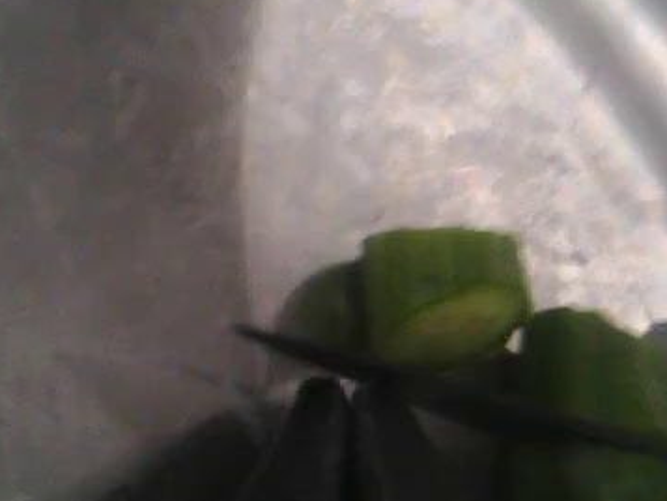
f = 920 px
**Is distance camera to the spot at pixel x=548, y=27 smaller than 8 centimeters?**
No.

**depth of the spot at pixel x=346, y=378
In centimetres, please.**
Around 13.3 centimeters.

**What's the camera depth reading for the spot at pixel x=333, y=148, in centimetres?**
Around 14.8 centimeters.

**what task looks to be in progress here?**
The gripper seems to be handling a dark, thin tool next to some cut green pieces, maybe to slice or move them.

**What distance separates the spot located at x=621, y=30 from the camera, in centimetres?**
Around 19.7 centimeters.

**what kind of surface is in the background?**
pale, mottled grey-white surface

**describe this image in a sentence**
A blurry close-up of chunky green pieces, likely cut vegetable, on a pale speckled surface, with dark gripper tips and a long thin dark object in front of them.

